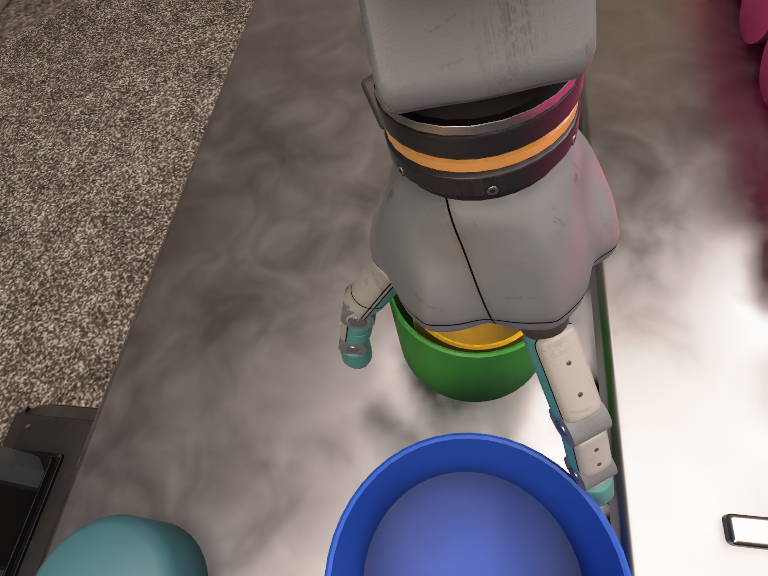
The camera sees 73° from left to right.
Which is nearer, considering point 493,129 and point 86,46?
point 493,129

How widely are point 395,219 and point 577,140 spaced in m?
0.07

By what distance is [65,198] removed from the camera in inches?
64.63

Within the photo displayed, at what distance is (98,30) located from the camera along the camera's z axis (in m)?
2.09

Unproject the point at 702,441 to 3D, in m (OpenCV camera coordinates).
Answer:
(0.178, 0.086, 0.290)

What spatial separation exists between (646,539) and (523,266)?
197 mm

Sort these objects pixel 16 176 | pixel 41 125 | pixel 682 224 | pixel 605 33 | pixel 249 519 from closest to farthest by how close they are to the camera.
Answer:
1. pixel 249 519
2. pixel 682 224
3. pixel 605 33
4. pixel 16 176
5. pixel 41 125

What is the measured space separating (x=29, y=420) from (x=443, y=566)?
99.5 cm

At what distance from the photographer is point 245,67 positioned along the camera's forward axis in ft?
1.83

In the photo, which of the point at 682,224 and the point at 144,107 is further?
the point at 144,107

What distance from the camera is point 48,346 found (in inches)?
54.17

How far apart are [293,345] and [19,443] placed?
34.74 inches

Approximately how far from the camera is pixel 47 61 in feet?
6.66

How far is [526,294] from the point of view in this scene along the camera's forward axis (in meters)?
0.17

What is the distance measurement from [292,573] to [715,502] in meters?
0.24

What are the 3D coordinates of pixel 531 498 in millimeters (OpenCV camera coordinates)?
(89, 127, 313)

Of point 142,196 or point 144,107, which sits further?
point 144,107

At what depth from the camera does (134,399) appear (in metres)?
0.38

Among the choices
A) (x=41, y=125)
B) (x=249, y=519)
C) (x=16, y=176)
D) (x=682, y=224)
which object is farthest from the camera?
(x=41, y=125)

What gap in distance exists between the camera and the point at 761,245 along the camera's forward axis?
0.34 meters

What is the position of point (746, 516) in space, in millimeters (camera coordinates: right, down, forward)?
(185, 116, 265)

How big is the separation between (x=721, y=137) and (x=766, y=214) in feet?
0.24

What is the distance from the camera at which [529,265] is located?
0.17 meters
